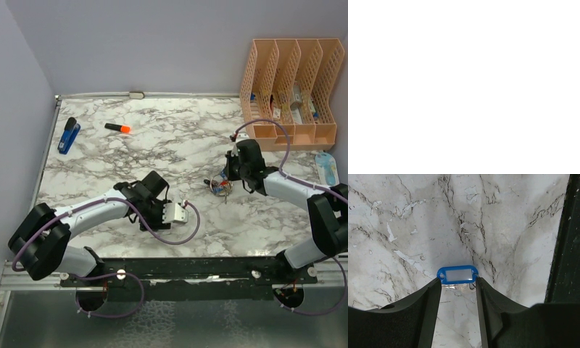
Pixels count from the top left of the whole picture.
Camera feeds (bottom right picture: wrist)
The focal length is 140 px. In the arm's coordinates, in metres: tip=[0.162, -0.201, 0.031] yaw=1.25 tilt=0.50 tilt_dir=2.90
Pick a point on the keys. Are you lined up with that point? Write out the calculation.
Keys: pixel (457, 275)
Going straight down, the gripper lands at: (459, 275)
Gap right in the image ≈ -0.003 m
Gap up in the image ≈ -0.001 m
Image right, in the arm's axes = (cos(yaw), sin(yaw)) = (cos(1.25), sin(1.25)) = (0.315, 0.949)
Image up, in the arm's axes = (-sin(yaw), cos(yaw)) = (-0.949, 0.315)
Move = gap right * image right + gap up * image up = -0.003 * (0.315, 0.949) + (-0.001) * (-0.949, 0.315) = (0.000, -0.003) m
New position = tip + move = (0.162, -0.201) + (0.000, -0.003) = (0.162, -0.204) m
Distance to move = sqrt(0.000^2 + (-0.003)^2) = 0.003 m
Lined up (within 0.02 m)? 0.003 < 0.02, so yes
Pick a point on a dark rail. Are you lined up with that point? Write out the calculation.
Dark rail: pixel (565, 246)
Going straight down, the gripper lands at: (459, 275)
Gap right in the image ≈ 0.115 m
Gap up in the image ≈ 0.033 m
Image right, in the arm's axes = (cos(yaw), sin(yaw)) = (cos(1.25), sin(1.25)) = (0.315, 0.949)
Image up, in the arm's axes = (-sin(yaw), cos(yaw)) = (-0.949, 0.315)
Move = gap right * image right + gap up * image up = 0.115 * (0.315, 0.949) + 0.033 * (-0.949, 0.315) = (0.005, 0.120) m
New position = tip + move = (0.162, -0.201) + (0.005, 0.120) = (0.167, -0.081) m
Distance to move = sqrt(0.005^2 + 0.120^2) = 0.120 m
Lined up (within 0.02 m)? 0.120 >= 0.02, so no
